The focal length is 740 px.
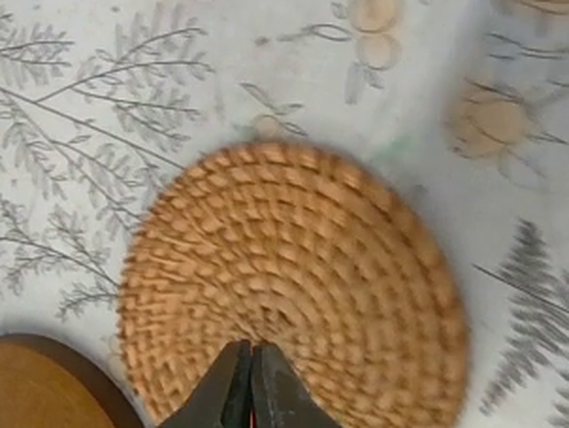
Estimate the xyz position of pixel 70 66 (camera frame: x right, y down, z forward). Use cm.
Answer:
(-6.7, -4.5, 23.0)

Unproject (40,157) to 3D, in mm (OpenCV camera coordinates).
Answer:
(-80, -18, 239)

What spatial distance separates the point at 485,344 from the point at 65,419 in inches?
5.42

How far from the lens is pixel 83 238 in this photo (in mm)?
235

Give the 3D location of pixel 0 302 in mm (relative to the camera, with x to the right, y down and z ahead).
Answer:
(-101, 31, 256)

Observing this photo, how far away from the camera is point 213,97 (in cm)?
20.8

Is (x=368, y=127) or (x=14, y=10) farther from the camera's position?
(x=14, y=10)

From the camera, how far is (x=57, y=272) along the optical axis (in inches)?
9.54

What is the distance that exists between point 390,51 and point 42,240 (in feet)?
0.432

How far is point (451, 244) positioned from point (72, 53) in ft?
0.423

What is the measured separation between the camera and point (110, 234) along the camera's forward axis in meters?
0.230

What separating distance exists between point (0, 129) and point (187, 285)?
3.48 inches

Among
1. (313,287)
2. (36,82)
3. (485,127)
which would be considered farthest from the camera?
(36,82)

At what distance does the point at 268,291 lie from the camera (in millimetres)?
204

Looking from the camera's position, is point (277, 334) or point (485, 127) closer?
point (485, 127)

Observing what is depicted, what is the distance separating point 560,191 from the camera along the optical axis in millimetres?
170

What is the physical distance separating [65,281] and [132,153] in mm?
52

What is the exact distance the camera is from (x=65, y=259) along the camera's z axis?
0.788 feet

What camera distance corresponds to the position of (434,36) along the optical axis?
0.179 m

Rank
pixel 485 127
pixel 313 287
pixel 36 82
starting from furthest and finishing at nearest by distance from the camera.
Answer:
pixel 36 82 → pixel 313 287 → pixel 485 127

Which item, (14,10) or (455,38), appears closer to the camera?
(455,38)

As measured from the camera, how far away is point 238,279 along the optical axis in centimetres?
20.7

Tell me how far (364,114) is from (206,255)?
0.200ft
